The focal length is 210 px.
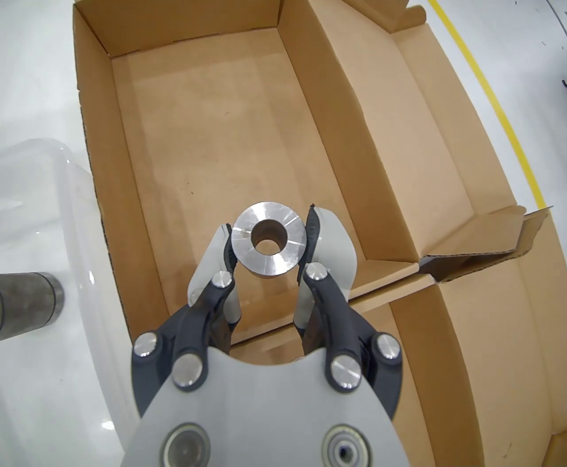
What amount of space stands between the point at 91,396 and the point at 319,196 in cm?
28.7

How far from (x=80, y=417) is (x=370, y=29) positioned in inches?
20.59

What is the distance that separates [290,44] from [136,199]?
23.8cm

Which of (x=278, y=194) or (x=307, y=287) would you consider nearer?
(x=307, y=287)

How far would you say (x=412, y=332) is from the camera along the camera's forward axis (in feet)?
0.628

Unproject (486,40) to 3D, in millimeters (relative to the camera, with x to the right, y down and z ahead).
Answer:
(1321, -1140, 1120)

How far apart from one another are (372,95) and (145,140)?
22.4cm

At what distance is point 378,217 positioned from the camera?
18.3 cm

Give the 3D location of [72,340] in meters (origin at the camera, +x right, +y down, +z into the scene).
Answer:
(-0.187, 0.108, 0.180)

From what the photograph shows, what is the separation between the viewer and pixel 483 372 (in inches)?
6.04

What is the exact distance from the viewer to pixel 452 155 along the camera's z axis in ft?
0.889

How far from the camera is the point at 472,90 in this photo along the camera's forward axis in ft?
3.357

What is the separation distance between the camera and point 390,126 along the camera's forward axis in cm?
18.6

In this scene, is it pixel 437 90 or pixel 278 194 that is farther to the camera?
pixel 437 90

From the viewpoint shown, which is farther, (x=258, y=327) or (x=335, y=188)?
(x=335, y=188)

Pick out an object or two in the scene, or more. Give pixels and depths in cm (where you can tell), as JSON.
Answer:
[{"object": "empty box", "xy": [199, 132], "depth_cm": 21.8}, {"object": "metal ring", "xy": [285, 258]}]

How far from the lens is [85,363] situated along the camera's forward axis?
0.178 metres

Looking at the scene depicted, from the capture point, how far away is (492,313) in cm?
17.9
